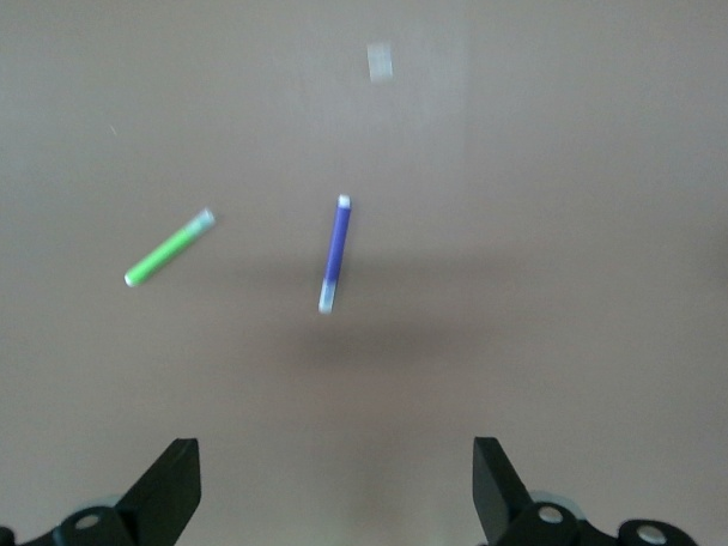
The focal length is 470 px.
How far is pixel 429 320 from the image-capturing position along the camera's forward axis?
1.803ft

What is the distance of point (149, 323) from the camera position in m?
0.567

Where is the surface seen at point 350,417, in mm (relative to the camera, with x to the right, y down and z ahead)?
(-17, 182, 584)

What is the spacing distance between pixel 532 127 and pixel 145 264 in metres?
0.462

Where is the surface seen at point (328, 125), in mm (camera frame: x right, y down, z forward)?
(-38, -160, 503)

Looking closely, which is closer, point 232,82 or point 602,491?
point 232,82

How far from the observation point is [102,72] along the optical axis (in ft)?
1.638

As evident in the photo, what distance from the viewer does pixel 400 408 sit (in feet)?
1.897

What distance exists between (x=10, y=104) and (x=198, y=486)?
0.555 meters

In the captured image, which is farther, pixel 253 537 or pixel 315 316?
pixel 253 537

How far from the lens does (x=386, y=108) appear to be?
496 millimetres

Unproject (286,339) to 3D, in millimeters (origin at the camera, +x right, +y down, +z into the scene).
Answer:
(-94, 80, 563)

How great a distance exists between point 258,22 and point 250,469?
53.8 centimetres

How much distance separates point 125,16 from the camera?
1.591 feet

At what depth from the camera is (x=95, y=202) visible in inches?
21.02

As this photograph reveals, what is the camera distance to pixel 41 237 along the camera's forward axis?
0.547m

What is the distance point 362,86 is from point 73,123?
0.324 metres

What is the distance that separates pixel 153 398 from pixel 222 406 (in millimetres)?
88

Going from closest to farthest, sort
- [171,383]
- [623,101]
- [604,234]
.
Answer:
1. [623,101]
2. [604,234]
3. [171,383]

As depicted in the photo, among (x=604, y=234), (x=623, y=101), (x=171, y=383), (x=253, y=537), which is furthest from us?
(x=253, y=537)

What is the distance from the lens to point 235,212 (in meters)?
0.530

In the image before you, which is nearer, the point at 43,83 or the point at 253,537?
the point at 43,83

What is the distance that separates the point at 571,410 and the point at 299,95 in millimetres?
490
